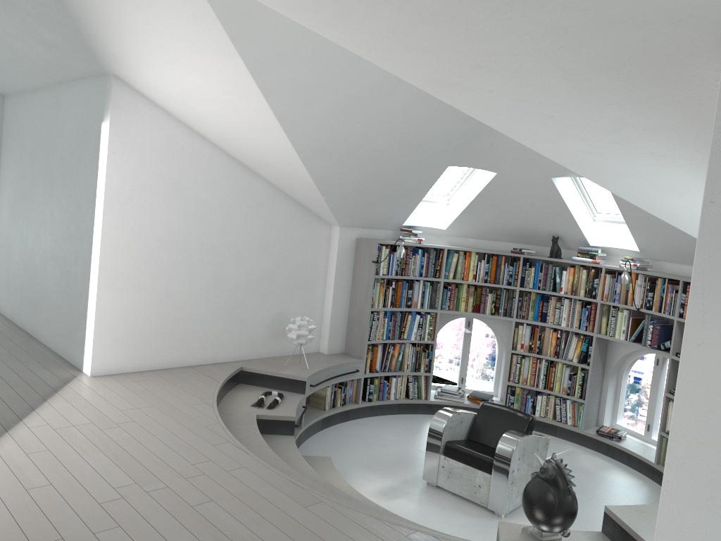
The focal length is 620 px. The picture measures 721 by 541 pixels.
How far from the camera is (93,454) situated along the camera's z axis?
392cm

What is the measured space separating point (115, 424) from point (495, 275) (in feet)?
15.4

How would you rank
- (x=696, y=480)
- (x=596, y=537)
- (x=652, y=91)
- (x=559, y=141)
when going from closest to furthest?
(x=696, y=480) → (x=652, y=91) → (x=559, y=141) → (x=596, y=537)

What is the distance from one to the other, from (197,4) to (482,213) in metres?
4.51

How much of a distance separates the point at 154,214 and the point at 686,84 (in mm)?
4483

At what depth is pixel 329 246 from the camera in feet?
23.5

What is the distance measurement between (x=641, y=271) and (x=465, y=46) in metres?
4.56

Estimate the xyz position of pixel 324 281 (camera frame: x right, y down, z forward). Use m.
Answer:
(-0.42, 0.34, 7.17)

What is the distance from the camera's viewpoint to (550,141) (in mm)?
3411

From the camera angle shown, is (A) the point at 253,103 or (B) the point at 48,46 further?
(B) the point at 48,46

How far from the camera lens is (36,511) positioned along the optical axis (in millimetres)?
3178

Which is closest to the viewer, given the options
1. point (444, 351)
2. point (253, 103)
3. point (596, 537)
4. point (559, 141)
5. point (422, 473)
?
point (559, 141)

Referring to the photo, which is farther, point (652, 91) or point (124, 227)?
point (124, 227)

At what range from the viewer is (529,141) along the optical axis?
11.5ft

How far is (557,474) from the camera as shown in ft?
11.9

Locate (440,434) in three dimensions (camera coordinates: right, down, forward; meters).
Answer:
(0.71, 1.62, 5.51)

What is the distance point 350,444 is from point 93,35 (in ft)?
14.4

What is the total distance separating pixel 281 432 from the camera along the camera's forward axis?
216 inches

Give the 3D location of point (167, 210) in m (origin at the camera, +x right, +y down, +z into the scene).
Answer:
(-1.78, -0.38, 5.75)

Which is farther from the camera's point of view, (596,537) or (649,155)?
(596,537)

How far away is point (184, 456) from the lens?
4018mm

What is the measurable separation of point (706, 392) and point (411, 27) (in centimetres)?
198

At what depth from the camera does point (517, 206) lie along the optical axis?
7066mm
